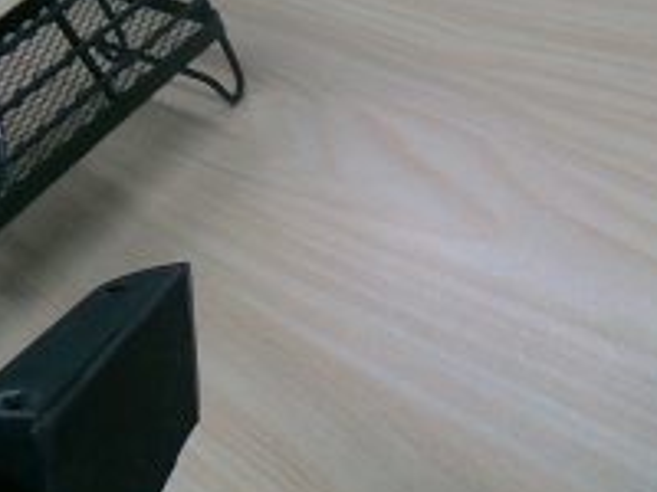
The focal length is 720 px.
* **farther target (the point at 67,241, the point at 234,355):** the point at 67,241
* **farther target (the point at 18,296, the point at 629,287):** the point at 18,296
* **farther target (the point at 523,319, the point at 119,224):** the point at 119,224
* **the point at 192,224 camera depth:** 219 mm
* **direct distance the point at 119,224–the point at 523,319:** 129 mm
